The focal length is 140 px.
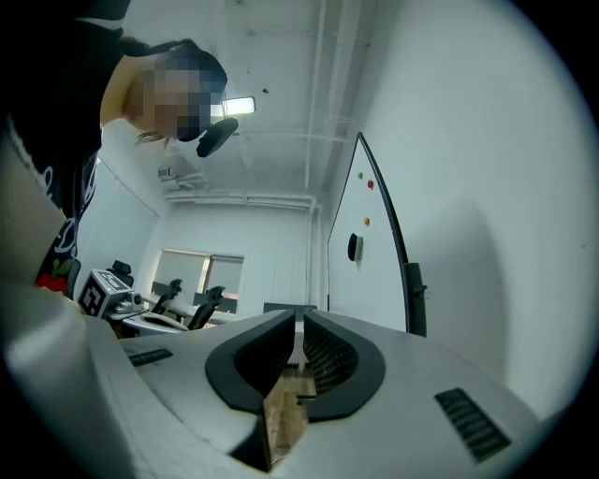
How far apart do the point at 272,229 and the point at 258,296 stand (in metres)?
1.23

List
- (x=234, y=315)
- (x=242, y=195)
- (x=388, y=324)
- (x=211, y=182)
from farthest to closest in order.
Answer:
(x=211, y=182), (x=242, y=195), (x=234, y=315), (x=388, y=324)

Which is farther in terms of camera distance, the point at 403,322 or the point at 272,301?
the point at 272,301

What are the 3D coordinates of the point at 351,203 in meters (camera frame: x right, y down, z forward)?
(0.252, -0.172, 0.669)

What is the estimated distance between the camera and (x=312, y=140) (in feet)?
7.12

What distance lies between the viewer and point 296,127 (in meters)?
2.05

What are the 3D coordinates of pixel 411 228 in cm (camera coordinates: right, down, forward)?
(68.1, -5.7, 74.0)

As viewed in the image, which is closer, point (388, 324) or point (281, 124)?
point (388, 324)

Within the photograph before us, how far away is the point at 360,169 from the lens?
0.52 meters

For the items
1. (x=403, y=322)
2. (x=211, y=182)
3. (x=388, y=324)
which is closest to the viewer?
(x=403, y=322)

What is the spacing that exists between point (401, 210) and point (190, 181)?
11.500 ft

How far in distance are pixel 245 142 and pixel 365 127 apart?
184.8 centimetres

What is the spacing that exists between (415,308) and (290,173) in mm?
3082

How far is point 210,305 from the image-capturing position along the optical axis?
44.68 inches

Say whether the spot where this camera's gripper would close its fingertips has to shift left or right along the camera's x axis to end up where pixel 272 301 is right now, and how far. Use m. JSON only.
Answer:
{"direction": "left", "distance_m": 0.444}

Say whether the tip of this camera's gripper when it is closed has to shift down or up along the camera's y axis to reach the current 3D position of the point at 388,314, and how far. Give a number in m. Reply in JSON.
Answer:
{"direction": "down", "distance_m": 0.140}

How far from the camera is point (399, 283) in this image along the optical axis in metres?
0.27

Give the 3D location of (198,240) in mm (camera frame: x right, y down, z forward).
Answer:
(-2055, 60, 2486)

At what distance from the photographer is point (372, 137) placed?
46.29 inches

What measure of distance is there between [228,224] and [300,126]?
2.26m

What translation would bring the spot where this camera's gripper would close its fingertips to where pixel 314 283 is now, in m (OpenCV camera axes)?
(0.238, 0.688, 2.141)

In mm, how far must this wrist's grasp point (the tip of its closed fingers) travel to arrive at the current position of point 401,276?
277

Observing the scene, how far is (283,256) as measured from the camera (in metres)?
2.46

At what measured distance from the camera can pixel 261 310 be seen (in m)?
2.07

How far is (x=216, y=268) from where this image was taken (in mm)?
2430

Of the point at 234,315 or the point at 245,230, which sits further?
the point at 245,230

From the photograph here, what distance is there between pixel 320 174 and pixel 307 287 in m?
2.10
